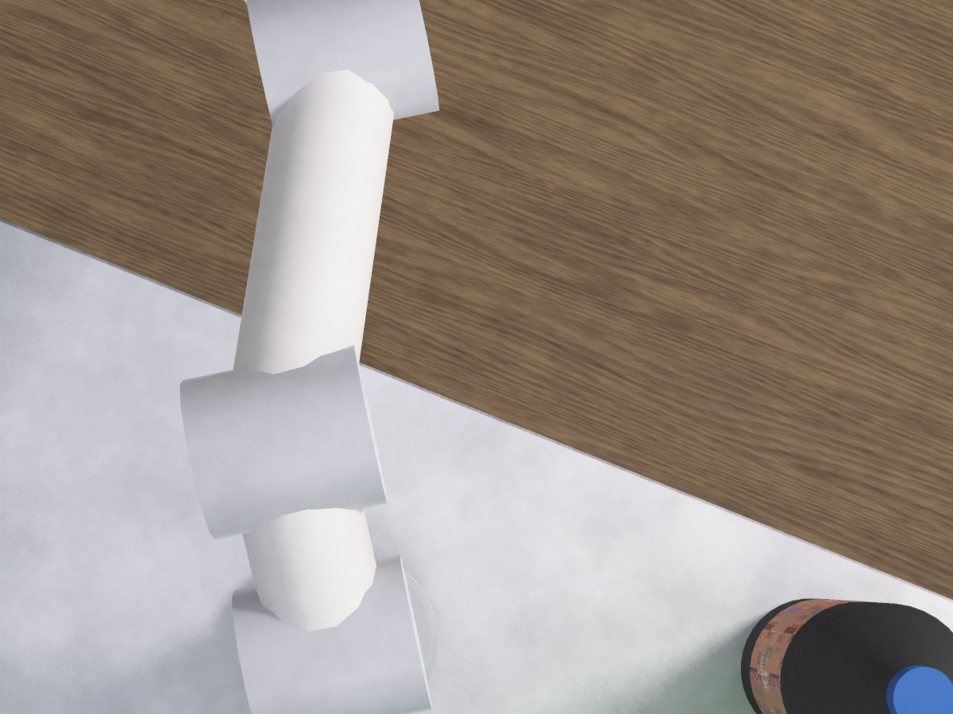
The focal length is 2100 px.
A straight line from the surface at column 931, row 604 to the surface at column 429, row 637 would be 32 cm long.
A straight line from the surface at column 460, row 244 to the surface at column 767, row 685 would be 111 cm long.
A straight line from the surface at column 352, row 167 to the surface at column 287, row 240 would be 5 cm long.
